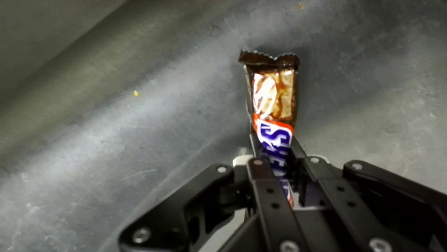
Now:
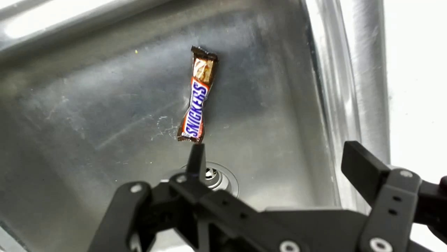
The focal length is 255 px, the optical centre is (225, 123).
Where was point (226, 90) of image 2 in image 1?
[316, 120]
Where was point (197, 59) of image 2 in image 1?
[256, 76]
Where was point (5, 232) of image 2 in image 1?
out of view
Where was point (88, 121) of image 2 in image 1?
[81, 234]
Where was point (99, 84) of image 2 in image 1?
[84, 169]
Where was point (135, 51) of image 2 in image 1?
[134, 92]
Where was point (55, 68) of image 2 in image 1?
[1, 160]
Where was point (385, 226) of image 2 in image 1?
on the gripper
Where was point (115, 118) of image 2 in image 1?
[125, 218]
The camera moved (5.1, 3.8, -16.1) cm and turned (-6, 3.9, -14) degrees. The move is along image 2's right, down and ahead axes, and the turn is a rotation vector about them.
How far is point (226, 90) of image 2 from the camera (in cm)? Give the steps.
In image 1: (316, 120)
Lens distortion: small
Without the rotation = (316, 120) rotated by (6, -3.9, 14) degrees = (298, 113)
Disparity in x = 298 - 226 = 72 px
Pixels from centre = 298 - 225 = 73 px
Depth = (focal length * move right - pixels from centre * move ahead) / disparity = (255 * 5.1 - 73 * (-16.1)) / 72 = (1300.5 - (-1175.3)) / 72 = 2475.8 / 72 = 34.4 cm
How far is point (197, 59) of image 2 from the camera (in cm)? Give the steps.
In image 1: (256, 76)
Lens distortion: small
Without the rotation = (256, 76) rotated by (6, -3.9, 14) degrees = (253, 55)
Disparity in x = 253 - 197 = 56 px
Pixels from centre = 253 - 225 = 28 px
Depth = (focal length * move right - pixels from centre * move ahead) / disparity = (255 * 5.1 - 28 * (-16.1)) / 56 = (1300.5 - (-450.8)) / 56 = 1751.3 / 56 = 31.3 cm
